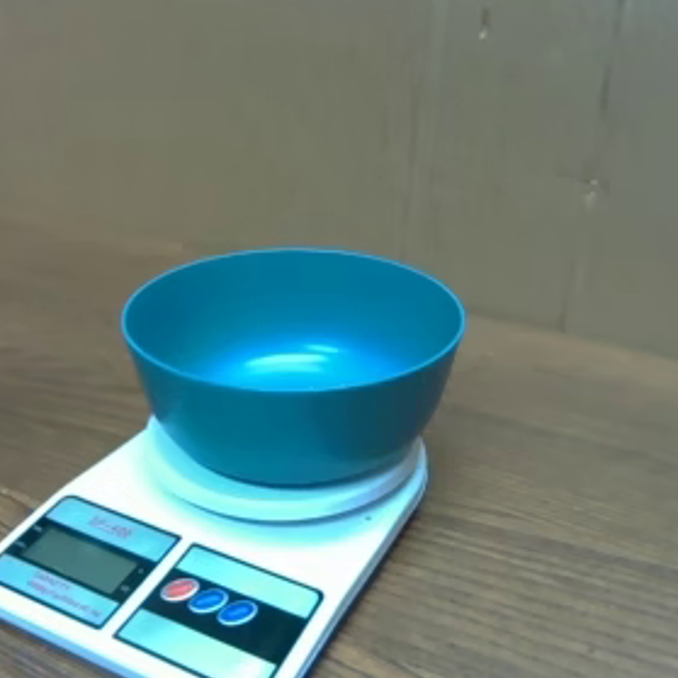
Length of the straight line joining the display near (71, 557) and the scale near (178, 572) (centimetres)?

5 cm

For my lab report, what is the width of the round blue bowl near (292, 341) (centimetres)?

14 cm

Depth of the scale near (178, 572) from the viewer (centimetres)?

34 cm

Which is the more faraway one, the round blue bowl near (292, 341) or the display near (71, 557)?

the round blue bowl

